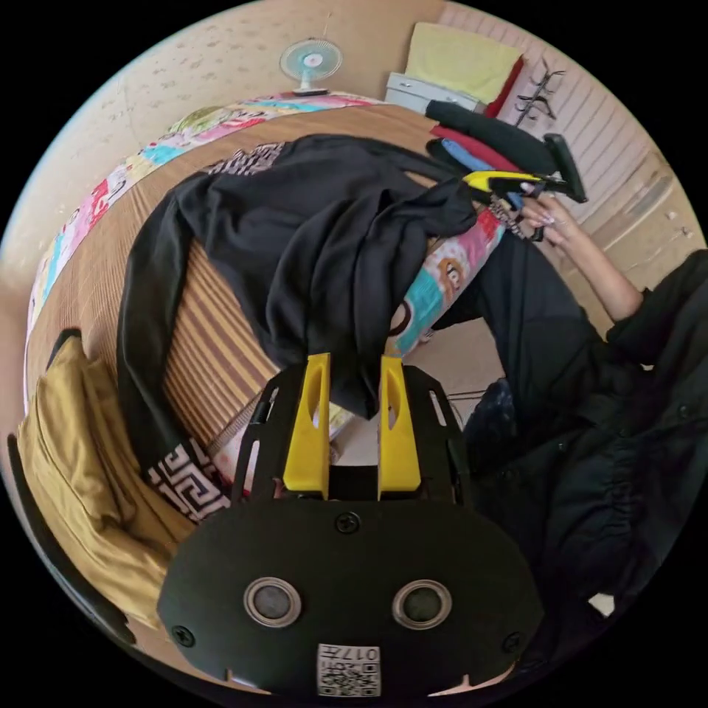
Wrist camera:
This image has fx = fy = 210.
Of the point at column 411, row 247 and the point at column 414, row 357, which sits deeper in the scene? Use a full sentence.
When the point at column 411, row 247 and the point at column 414, row 357 are compared by camera distance, the farther is the point at column 414, row 357.

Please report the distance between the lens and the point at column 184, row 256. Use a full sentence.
The distance between the lens and the point at column 184, row 256 is 8.6 inches.

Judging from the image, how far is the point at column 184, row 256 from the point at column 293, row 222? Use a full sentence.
The straight-line distance between the point at column 184, row 256 and the point at column 293, row 222 is 6.8 inches.

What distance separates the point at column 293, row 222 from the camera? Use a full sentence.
The point at column 293, row 222 has a depth from the camera of 9.1 inches.

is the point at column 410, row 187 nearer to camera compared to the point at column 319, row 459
No.

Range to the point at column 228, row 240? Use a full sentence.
The point at column 228, row 240 sits 8.8 inches from the camera.

